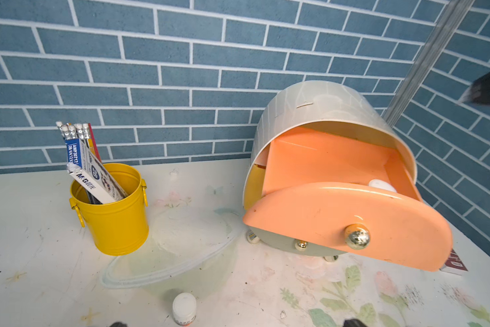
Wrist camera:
The left-right offset of the white can at pixel column 184, row 304 with respect to the end effector is 7.4 cm to the left.
The yellow cup lies ahead of the gripper tips, along the gripper axis, by 22.3 cm.
Lining my fingers up with the yellow cup takes a sideways move of 17.7 cm to the left.
